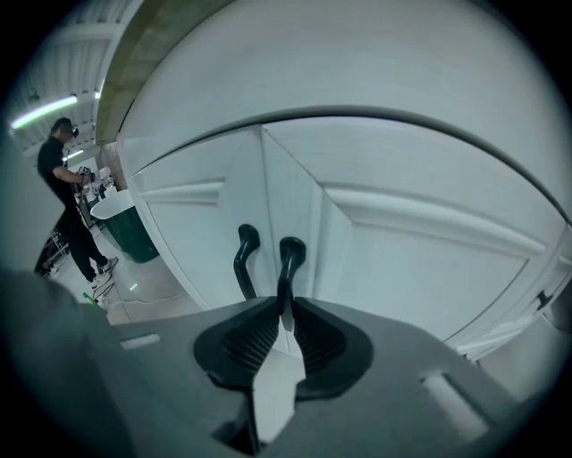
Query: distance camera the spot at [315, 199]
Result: 6.5 centimetres.
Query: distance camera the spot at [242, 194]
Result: 8.0 centimetres.
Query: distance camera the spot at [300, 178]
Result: 6.3 centimetres.
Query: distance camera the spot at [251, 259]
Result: 11.0 centimetres.
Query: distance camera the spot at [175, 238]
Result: 16.3 centimetres.
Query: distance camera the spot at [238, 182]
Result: 7.7 centimetres.
